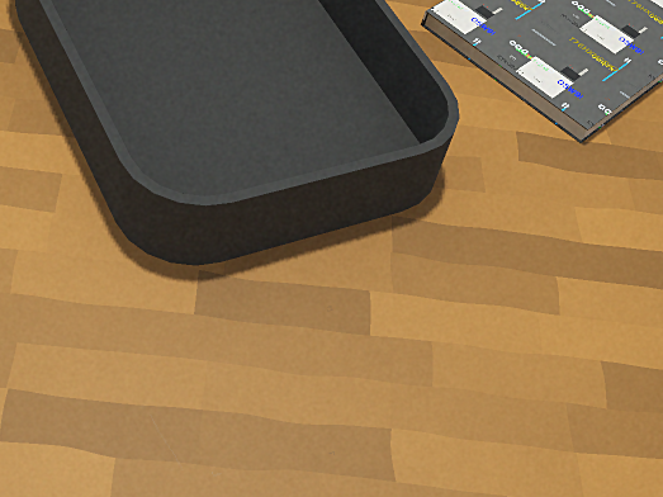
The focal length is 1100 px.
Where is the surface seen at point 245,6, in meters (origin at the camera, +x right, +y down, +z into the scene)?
(-0.065, -0.183, 0.834)

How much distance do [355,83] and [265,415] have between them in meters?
0.29

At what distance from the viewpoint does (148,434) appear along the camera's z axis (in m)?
0.60

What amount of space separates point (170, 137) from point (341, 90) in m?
0.14

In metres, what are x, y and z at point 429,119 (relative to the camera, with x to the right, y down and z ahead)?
(0.067, -0.088, 0.758)

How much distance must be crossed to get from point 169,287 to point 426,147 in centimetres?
18.3

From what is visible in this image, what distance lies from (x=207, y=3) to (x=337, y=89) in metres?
0.12

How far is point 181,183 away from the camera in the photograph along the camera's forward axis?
2.333 ft

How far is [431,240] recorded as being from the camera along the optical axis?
726 millimetres

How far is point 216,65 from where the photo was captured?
30.99 inches

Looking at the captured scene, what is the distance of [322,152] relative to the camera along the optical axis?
753 millimetres

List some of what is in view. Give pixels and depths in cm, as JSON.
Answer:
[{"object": "book", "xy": [581, 25], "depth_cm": 87.8}, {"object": "bin", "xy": [227, 67], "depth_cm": 78.8}]

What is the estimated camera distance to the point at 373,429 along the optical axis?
62.8 cm

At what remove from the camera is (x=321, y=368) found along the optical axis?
2.122 ft

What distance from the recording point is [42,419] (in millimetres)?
591
